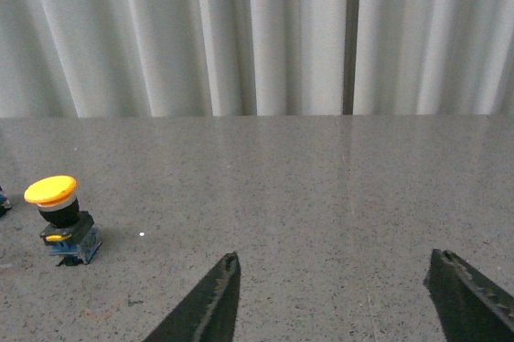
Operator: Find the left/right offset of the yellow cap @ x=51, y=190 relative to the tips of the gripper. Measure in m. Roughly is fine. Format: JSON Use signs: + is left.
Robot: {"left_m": 0.20}
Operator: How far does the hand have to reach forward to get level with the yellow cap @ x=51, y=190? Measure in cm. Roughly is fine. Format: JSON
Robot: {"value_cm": 17}
